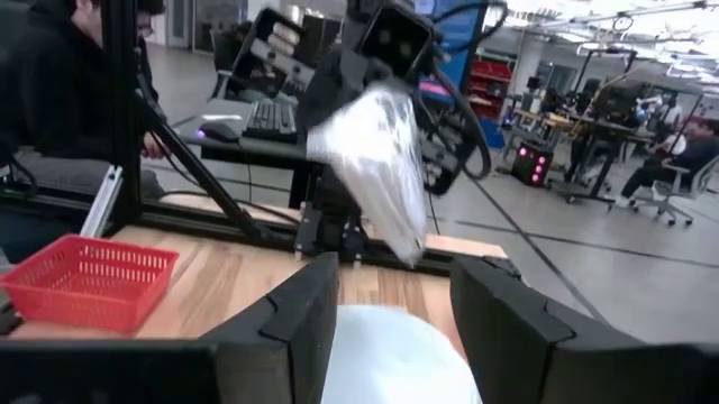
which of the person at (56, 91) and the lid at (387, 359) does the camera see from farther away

person

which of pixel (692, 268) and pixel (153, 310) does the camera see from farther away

pixel (692, 268)

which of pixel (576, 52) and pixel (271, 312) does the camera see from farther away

pixel (576, 52)

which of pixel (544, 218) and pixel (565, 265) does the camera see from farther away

pixel (544, 218)

